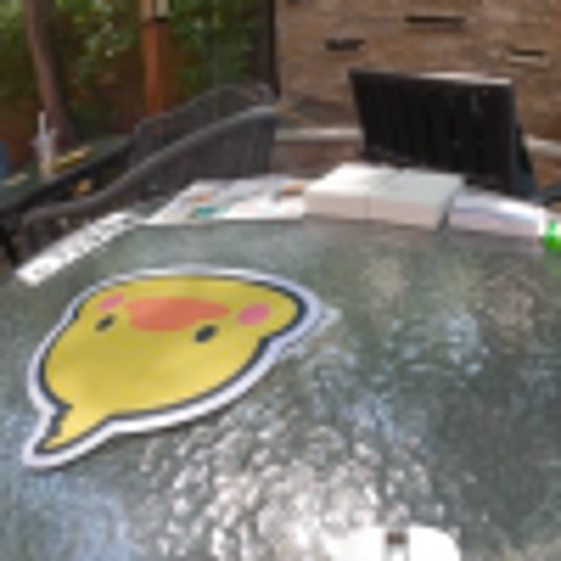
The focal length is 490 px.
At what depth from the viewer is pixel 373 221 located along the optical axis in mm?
524

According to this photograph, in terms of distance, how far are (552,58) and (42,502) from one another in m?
4.32

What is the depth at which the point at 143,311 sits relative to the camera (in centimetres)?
41.3

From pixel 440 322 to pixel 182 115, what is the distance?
85.89 inches

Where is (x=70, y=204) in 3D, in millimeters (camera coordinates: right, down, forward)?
(-431, -175, 925)

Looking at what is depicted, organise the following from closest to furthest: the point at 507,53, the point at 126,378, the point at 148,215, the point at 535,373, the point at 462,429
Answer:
the point at 462,429, the point at 535,373, the point at 126,378, the point at 148,215, the point at 507,53

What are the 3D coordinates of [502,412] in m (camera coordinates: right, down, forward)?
(0.127, 0.073, 0.254)

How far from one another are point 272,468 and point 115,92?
4563 mm

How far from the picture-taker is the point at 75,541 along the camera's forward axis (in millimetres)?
214

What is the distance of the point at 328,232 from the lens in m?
0.51

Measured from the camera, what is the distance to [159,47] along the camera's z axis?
3.33 m

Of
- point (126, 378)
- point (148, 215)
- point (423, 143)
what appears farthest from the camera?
point (423, 143)

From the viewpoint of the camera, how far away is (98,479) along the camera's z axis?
0.826 feet

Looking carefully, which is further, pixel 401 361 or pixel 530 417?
pixel 401 361

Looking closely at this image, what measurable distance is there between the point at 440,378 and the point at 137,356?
0.22m

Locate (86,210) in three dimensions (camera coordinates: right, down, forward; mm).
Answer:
(-383, -155, 907)

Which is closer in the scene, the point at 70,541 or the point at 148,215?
the point at 70,541

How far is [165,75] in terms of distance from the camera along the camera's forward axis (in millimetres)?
3477

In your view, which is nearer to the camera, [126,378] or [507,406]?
[507,406]

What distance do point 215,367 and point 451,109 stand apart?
0.84 meters

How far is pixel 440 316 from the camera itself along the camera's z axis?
0.35m

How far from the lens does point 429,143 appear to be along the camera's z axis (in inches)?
41.39

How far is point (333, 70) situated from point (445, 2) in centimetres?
111.0
